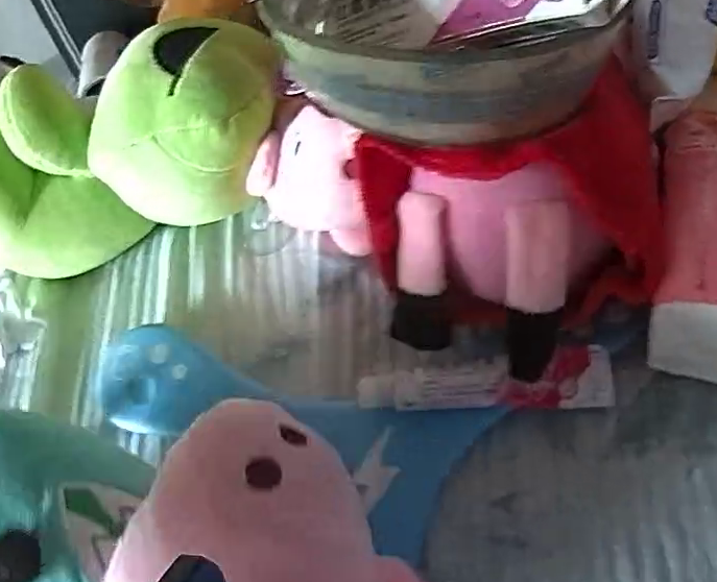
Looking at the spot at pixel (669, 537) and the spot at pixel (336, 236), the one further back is the spot at pixel (336, 236).
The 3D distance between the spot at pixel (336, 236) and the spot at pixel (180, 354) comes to 92 mm.
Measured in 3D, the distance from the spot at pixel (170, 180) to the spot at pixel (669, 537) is 252 mm.
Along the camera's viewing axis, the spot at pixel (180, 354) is 288 mm out.
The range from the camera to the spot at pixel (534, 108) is 178 mm.
